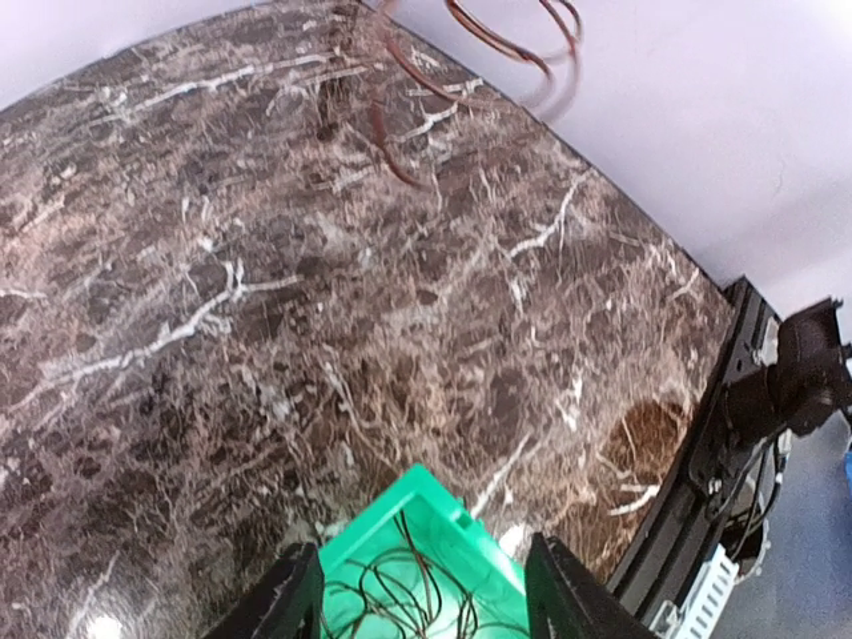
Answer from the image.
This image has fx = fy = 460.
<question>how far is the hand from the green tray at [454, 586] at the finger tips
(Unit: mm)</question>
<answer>185</answer>
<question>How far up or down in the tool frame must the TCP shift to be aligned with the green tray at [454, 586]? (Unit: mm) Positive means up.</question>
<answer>-157</answer>
